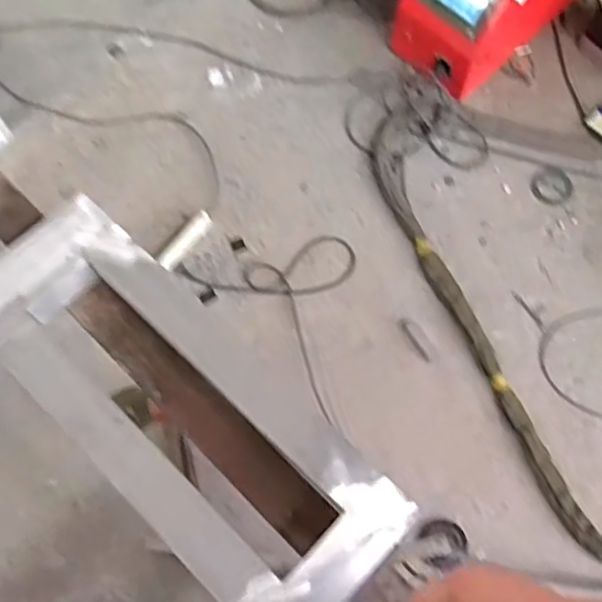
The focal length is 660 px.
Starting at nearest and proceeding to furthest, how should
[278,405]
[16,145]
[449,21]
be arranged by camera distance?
1. [278,405]
2. [449,21]
3. [16,145]

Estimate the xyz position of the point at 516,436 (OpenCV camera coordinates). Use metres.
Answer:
(0.468, 0.292, 1.416)

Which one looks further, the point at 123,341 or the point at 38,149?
the point at 38,149

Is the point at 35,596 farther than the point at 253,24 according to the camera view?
No

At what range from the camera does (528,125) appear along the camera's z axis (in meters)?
1.807

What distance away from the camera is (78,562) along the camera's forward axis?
53.14 inches

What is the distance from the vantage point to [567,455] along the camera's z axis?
141.7cm

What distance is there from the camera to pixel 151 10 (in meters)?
2.017

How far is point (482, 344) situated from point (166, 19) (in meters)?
1.333

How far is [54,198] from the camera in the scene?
1708mm

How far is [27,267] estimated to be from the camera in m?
1.065

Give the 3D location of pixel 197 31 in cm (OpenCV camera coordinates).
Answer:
(-30.2, -78.9, 195.3)

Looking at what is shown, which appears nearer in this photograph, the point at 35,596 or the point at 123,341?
the point at 123,341

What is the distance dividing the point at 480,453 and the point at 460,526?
15.8 cm

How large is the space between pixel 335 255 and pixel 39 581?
0.932 metres

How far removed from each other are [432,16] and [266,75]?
1.573ft

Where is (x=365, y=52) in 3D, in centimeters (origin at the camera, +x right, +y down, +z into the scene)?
(18.2, -69.6, 184.7)

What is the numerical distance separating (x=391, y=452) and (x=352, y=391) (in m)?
0.155

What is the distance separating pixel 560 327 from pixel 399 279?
1.292 feet

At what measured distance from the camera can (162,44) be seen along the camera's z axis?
1.901m

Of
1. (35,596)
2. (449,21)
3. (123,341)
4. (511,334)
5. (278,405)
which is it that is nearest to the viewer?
(278,405)

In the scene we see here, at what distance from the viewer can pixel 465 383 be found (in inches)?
58.23

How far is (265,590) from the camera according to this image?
84.8 cm
